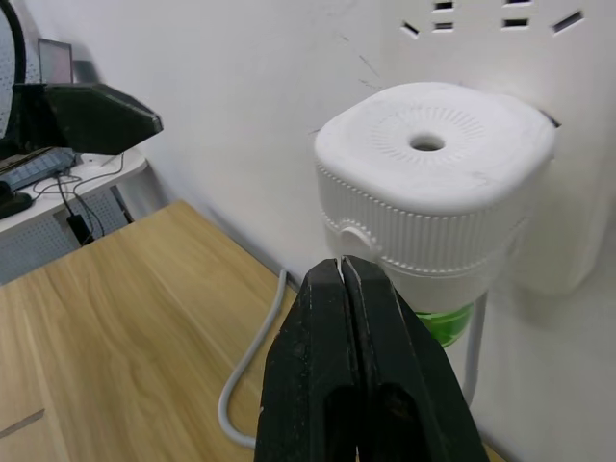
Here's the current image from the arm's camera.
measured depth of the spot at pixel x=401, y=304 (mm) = 73
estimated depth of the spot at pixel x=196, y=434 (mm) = 322
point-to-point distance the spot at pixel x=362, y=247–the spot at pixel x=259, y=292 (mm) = 359
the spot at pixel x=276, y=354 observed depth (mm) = 67
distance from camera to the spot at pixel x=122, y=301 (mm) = 473
